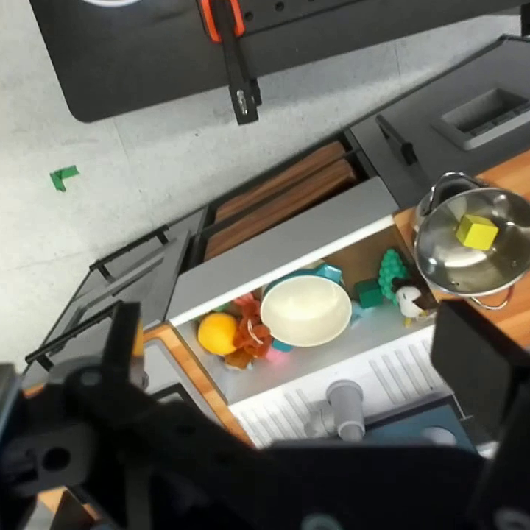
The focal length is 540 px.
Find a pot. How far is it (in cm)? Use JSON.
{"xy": [470, 273], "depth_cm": 65.6}
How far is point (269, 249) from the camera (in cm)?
80.2
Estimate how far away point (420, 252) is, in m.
0.647
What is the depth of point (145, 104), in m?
0.499
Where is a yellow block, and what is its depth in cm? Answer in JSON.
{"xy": [477, 232], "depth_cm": 64.2}
